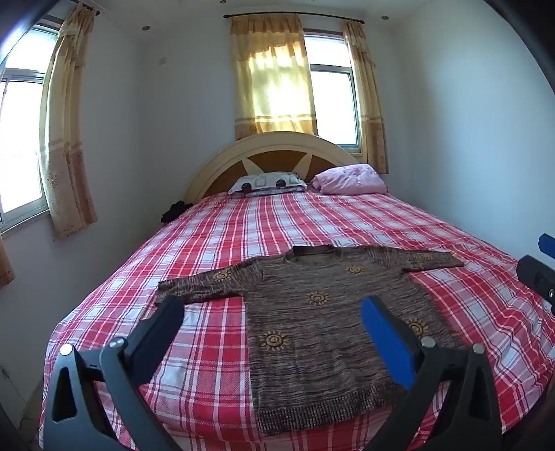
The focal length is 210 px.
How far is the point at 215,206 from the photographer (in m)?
1.463

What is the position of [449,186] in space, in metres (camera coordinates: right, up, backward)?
(1.733, 0.485, -1.467)

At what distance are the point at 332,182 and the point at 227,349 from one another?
1473mm

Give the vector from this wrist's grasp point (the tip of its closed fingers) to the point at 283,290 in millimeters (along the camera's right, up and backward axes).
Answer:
(31, -99, -384)

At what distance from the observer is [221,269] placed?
0.641m

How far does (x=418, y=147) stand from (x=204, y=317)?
2583mm

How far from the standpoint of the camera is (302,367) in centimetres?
29.6

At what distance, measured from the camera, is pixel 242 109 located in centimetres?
174.9

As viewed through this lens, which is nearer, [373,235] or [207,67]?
[373,235]

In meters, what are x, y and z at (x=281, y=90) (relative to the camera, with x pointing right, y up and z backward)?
(0.103, 1.408, -1.697)

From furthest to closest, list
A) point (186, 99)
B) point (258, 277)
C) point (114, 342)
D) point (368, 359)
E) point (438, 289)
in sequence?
1. point (186, 99)
2. point (258, 277)
3. point (438, 289)
4. point (368, 359)
5. point (114, 342)

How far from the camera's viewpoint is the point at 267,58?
1.552 metres

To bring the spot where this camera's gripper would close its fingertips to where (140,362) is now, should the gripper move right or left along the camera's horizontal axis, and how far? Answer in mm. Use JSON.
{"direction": "left", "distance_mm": 51}

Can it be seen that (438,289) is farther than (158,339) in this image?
Yes

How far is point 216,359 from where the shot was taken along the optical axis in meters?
0.325

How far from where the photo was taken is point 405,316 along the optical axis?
0.345 m

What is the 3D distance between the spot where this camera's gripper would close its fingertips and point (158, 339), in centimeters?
7.4

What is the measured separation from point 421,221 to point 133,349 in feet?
3.749

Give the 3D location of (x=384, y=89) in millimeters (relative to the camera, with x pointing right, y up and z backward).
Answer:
(1269, 1637, -1685)

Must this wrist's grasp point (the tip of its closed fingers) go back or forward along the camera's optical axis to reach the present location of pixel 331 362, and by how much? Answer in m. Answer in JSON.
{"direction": "forward", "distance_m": 0.166}

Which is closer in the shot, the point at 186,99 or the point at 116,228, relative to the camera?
the point at 116,228

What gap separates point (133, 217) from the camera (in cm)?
175.3

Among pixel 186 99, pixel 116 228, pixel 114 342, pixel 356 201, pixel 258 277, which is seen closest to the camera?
pixel 114 342

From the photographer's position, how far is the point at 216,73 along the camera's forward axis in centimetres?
163.2

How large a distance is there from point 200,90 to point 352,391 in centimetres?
240.5

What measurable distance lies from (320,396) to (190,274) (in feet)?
1.699

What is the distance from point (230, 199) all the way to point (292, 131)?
2.891 feet
